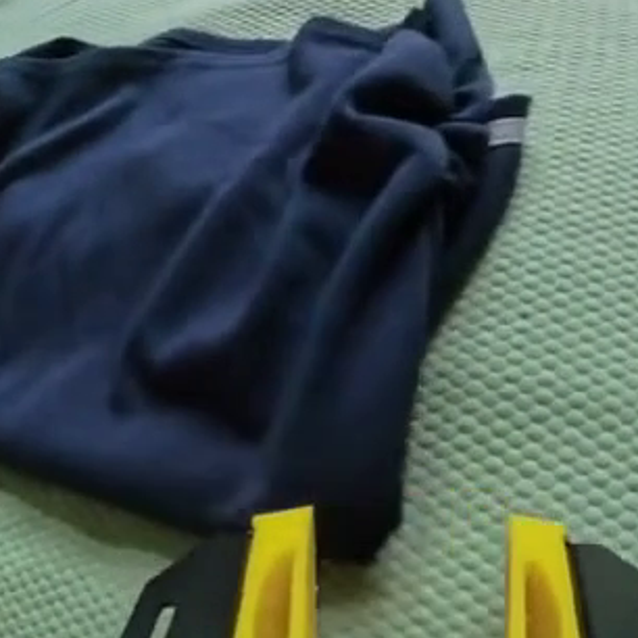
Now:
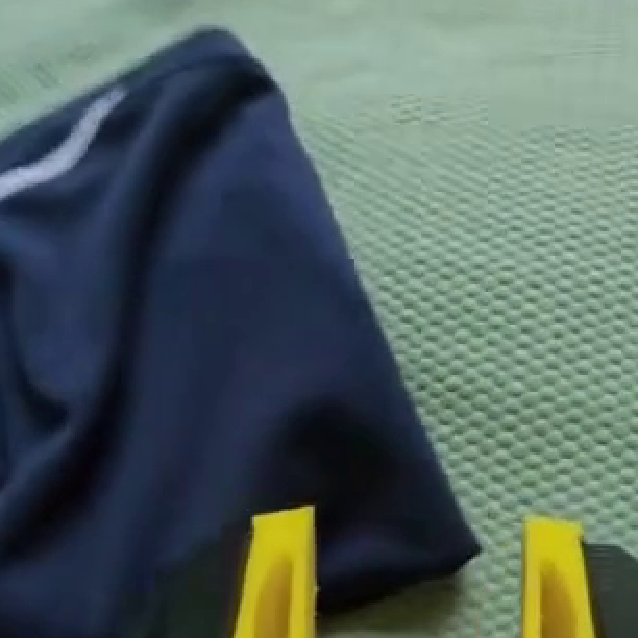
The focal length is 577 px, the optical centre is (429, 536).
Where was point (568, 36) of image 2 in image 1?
[550, 45]
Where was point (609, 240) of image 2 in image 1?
[585, 223]
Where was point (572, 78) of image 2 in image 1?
[552, 81]
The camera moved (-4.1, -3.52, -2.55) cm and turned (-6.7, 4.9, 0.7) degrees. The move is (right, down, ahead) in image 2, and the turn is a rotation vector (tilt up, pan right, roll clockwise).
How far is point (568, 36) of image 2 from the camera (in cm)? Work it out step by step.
In image 1: (550, 45)
Lens distortion: too large to triangulate
Depth by eye ≈ 30.7 cm
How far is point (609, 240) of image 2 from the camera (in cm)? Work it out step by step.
In image 1: (585, 223)
Lens distortion: too large to triangulate
Depth by eye ≈ 28.3 cm
